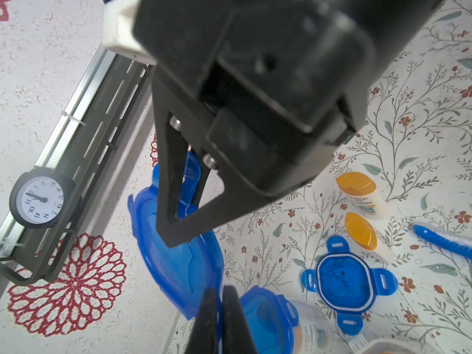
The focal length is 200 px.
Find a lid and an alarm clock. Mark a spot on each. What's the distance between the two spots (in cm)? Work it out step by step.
Lid: at (358, 187), depth ≈ 26.1 cm
Alarm clock: at (42, 189), depth ≈ 33.1 cm
Offset in the image plane ≈ 46.4 cm
Depth offset = 33.1 - 26.1 = 7.0 cm
Distance = √(offset in the image plane² + depth offset²) = √(46.4² + 7.0²) = 46.9 cm
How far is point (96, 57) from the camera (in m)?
0.398
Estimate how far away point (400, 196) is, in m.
0.317
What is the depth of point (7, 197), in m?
0.358
